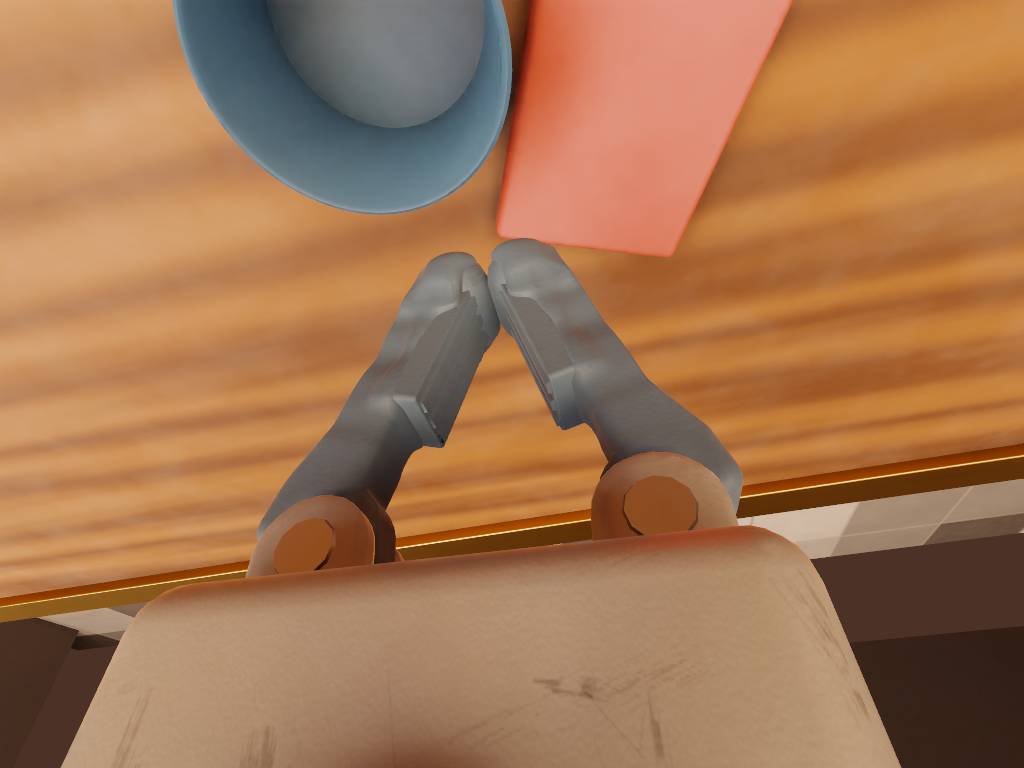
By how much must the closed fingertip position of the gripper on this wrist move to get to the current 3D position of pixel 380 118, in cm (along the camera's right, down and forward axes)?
(-4.2, -7.0, 5.9)

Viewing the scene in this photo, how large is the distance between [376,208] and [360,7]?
6.1cm

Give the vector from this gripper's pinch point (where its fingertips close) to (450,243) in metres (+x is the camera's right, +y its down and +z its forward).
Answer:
(-0.024, -0.039, 0.109)

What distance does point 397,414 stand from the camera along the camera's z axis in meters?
0.092

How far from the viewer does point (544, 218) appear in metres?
0.207

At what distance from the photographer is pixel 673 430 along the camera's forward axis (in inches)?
2.93

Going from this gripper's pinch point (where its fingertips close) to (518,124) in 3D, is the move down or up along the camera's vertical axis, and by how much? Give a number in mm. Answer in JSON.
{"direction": "up", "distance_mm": 68}

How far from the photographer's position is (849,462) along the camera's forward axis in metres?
0.386

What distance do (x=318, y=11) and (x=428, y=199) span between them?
2.65 inches

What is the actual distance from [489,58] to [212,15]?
73 millimetres

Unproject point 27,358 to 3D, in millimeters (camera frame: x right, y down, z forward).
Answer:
(-262, -14, 275)

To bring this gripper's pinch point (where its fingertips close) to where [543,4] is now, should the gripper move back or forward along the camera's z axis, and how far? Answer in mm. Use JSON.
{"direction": "forward", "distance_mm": 33}

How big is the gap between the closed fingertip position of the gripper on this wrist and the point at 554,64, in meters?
0.093

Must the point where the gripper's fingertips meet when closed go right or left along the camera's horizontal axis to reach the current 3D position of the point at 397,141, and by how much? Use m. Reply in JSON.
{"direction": "left", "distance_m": 0.036}

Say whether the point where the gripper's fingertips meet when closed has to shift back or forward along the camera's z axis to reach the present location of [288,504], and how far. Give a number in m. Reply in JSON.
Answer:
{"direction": "back", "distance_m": 0.039}

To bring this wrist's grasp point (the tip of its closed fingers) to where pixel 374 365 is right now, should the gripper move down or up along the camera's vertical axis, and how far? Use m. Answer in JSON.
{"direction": "down", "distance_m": 0.020}

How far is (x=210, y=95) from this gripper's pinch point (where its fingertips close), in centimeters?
8.9

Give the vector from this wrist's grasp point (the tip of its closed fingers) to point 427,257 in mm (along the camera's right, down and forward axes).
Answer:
(-35, -34, 114)

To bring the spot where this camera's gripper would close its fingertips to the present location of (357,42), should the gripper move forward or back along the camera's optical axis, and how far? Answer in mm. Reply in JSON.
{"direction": "forward", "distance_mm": 42}

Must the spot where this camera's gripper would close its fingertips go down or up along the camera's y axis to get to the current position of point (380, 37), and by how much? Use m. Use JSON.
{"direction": "up", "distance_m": 0.086}
